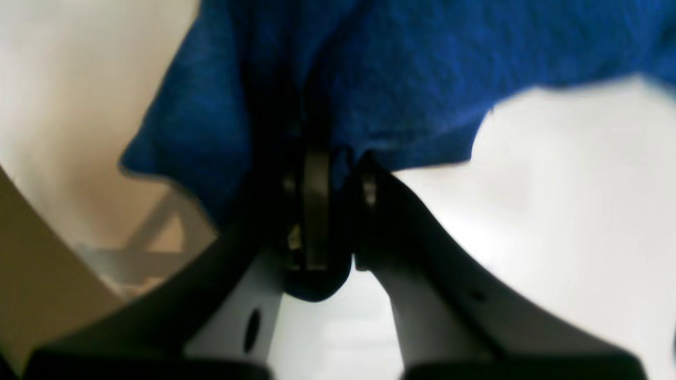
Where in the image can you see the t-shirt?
(412, 62)

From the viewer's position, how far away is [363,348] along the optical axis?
5.03 inches

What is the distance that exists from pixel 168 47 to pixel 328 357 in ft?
0.44

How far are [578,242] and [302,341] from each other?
0.12 metres

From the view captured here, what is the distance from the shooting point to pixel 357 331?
0.412 ft

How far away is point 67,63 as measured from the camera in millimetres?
100

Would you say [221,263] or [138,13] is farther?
[138,13]

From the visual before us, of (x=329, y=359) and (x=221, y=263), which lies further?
(x=329, y=359)

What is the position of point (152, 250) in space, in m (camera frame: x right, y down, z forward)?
(-0.076, 0.025, 0.122)

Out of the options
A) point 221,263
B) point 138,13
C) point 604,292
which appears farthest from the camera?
point 604,292

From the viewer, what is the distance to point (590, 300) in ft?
0.42

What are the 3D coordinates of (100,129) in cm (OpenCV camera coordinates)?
(-8.6, -2.2, 10.6)

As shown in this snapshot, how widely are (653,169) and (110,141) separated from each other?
8.15 inches

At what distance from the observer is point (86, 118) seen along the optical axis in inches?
4.14

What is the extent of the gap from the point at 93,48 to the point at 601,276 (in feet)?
0.70

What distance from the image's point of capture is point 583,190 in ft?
0.39

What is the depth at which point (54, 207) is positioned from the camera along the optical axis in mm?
118

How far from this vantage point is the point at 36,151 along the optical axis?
10.9 cm
